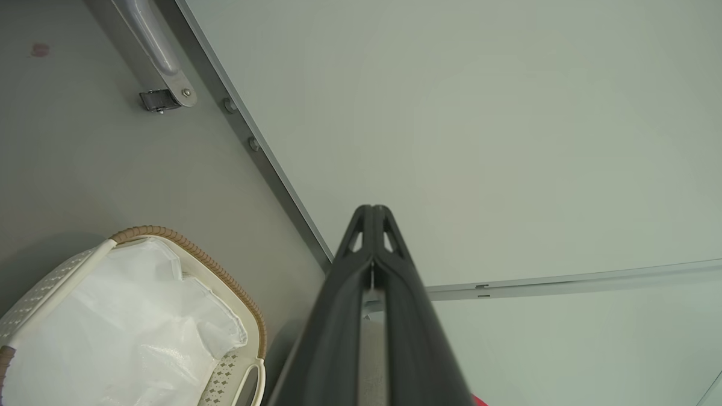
Q1. Of the two, pixel 404,214 and pixel 46,197, which one is farther back?
A1. pixel 404,214

Q2. Between pixel 280,343 and the pale wall panel @ 520,111, how far is it?
A2. ~28.8 inches

Q3. The pale wall panel @ 520,111 is how far from the camera?
A3. ~20.7 inches

Q4. Of pixel 637,175 and pixel 280,343, which lies nearer to the camera?
A4. pixel 637,175

Q5. I wonder if pixel 150,230 is further away from the camera than pixel 132,62. (yes/no)
A5. no

